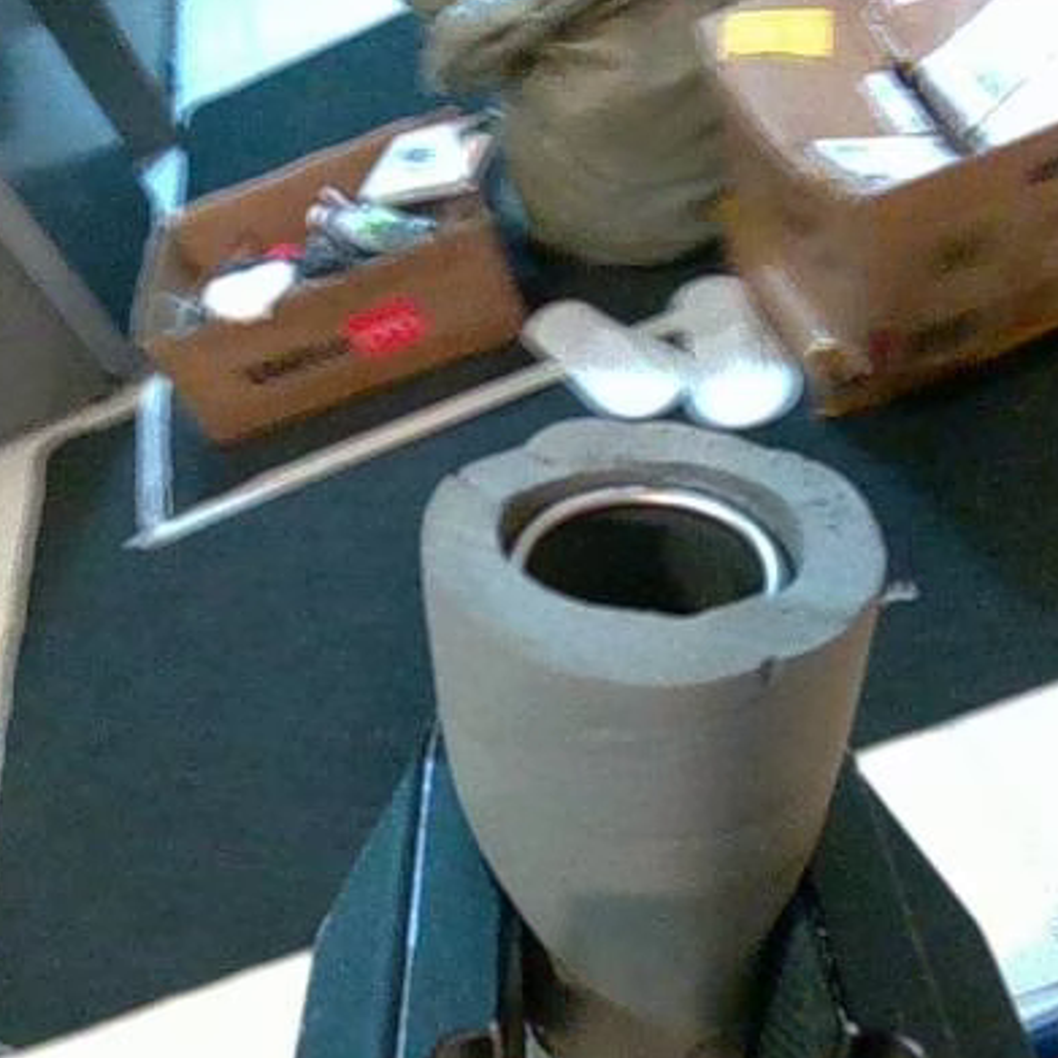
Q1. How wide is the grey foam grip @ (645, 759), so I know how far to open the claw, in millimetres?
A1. Roughly 25 mm.

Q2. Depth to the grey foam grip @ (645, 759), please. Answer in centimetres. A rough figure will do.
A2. Roughly 6 cm.

